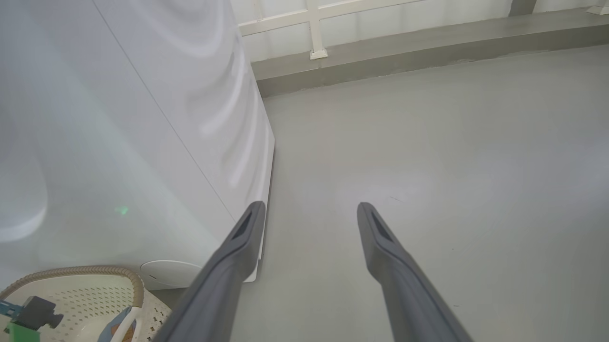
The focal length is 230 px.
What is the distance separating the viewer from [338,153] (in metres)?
0.67

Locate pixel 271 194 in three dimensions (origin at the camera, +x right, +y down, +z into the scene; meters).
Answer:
(-0.083, 0.012, 0.606)

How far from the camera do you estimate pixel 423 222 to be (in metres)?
0.47

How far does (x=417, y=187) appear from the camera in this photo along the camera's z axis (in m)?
0.53

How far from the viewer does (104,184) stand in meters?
0.23

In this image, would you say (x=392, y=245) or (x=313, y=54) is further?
(x=313, y=54)

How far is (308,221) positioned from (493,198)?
395mm

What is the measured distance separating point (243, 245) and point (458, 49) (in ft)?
3.75

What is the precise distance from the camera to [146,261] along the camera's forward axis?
1.176 ft

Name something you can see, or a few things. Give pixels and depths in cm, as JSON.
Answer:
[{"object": "white washer", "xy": [118, 118], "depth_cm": 18.2}]

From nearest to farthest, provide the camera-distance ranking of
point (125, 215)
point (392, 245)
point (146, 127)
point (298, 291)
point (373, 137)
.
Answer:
point (392, 245)
point (146, 127)
point (125, 215)
point (298, 291)
point (373, 137)

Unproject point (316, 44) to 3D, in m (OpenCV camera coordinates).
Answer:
(0.056, -0.609, 0.961)

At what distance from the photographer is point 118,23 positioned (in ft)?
0.61

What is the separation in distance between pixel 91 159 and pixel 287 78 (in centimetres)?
87.0

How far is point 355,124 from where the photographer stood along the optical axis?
2.467 ft

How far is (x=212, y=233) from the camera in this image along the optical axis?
304mm

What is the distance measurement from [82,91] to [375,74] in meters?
0.98

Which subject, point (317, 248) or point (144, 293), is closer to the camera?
point (144, 293)
